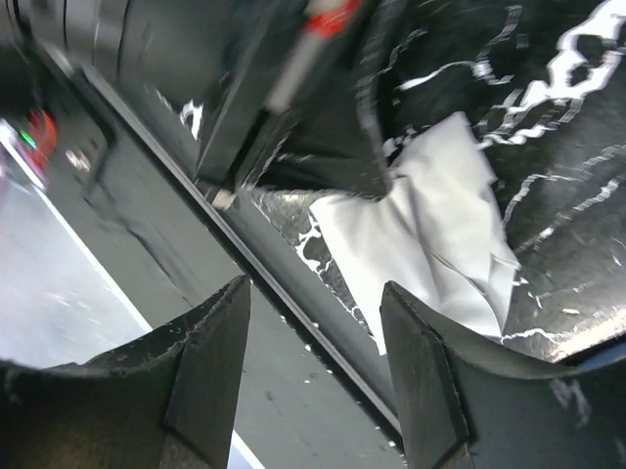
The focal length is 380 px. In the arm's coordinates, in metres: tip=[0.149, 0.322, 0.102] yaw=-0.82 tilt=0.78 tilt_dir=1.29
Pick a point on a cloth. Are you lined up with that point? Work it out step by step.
Cloth: at (433, 238)
Spot straight below the gripper: (369, 249)
Offset right in the picture ≈ 0.030 m
Offset up in the picture ≈ 0.005 m
Picture right, in the arm's axes = (cos(yaw), sin(yaw)) = (cos(-0.82), sin(-0.82)) = (0.682, -0.731)
Picture up, in the arm's axes = (-sin(yaw), cos(yaw)) = (0.731, 0.682)
Move = offset right × picture right + offset up × picture up = 0.030 × (0.682, -0.731) + 0.005 × (0.731, 0.682) = (0.024, -0.019) m
Goal = tip + move = (0.149, 0.322) + (0.024, -0.019) = (0.173, 0.303) m
Distance to move = √(0.024² + (-0.019)²) = 0.031 m
Lined up (within 0.02 m)? 0.031 ≥ 0.02, so no
